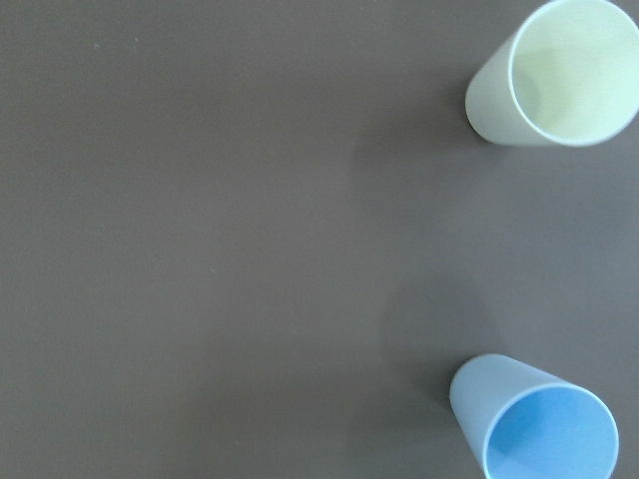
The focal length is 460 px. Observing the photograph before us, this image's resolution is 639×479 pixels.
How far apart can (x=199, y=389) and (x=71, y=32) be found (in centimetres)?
23.2

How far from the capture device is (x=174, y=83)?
282mm

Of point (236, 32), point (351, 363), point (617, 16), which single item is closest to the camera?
point (617, 16)

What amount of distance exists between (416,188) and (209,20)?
0.163 metres

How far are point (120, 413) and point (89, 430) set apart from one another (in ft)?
0.075

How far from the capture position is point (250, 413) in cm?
30.2

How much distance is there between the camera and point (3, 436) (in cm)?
29.4

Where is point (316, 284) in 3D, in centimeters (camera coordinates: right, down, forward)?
(-0.3, 2.7, 29.7)

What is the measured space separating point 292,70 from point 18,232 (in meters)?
0.195

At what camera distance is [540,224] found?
0.992 feet

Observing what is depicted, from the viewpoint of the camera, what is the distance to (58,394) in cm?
29.4

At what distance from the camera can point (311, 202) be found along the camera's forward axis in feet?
0.961

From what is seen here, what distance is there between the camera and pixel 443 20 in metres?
0.288

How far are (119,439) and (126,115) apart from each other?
0.205m

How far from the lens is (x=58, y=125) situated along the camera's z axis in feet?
0.920

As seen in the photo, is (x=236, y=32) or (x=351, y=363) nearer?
(x=236, y=32)

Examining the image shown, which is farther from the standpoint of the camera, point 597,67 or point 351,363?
point 351,363

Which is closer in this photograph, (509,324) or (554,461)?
(554,461)

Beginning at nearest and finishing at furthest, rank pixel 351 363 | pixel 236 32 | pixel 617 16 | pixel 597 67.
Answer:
pixel 617 16
pixel 597 67
pixel 236 32
pixel 351 363

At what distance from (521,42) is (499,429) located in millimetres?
231

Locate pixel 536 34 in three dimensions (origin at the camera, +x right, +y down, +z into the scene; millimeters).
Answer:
(118, -114, 253)

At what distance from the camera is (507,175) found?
298 mm

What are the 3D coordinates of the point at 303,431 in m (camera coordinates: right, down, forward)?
(-0.011, 0.124, 0.305)
